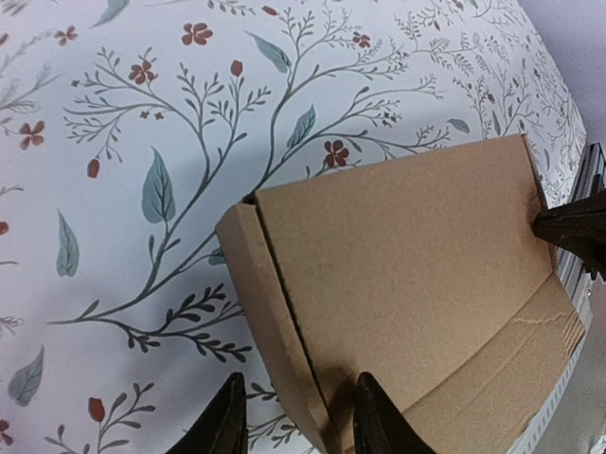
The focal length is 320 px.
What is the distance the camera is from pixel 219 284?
0.130 metres

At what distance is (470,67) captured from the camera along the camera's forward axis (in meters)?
0.235

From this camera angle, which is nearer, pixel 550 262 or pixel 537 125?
pixel 550 262

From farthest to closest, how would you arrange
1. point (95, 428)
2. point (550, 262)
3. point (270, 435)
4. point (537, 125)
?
point (537, 125), point (550, 262), point (270, 435), point (95, 428)

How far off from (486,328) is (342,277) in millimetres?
83

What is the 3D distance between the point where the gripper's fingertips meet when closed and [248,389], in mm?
47

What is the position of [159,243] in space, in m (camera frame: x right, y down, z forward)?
(-0.057, 0.009, 0.122)

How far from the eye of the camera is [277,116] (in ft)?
0.497

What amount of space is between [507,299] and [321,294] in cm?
10.6

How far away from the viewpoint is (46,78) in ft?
0.351

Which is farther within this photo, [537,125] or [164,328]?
[537,125]

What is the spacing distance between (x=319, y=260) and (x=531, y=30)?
0.542 meters

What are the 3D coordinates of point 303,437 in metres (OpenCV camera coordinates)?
(0.002, 0.105, 0.133)

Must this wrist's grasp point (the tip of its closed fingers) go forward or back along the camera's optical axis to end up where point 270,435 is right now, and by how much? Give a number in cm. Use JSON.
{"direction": "forward", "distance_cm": 3.5}

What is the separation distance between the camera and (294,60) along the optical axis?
0.160m

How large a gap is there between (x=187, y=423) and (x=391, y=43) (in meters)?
0.252

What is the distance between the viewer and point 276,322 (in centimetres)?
8.8

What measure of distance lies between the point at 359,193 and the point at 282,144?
0.199 feet

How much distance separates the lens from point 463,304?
0.119 meters

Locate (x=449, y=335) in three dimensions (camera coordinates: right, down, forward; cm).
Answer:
(5.9, 4.5, 11.4)

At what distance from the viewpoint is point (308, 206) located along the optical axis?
9.5 cm

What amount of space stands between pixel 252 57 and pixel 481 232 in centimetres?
14.0

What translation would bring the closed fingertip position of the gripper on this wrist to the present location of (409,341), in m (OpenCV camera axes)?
(0.039, -0.010, 0.013)

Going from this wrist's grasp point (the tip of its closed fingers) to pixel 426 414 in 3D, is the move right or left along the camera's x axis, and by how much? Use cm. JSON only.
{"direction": "right", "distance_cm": 4.8}

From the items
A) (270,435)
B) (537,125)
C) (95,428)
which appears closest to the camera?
(95,428)

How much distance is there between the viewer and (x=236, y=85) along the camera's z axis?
145 millimetres

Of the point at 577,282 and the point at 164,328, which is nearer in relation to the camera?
the point at 164,328
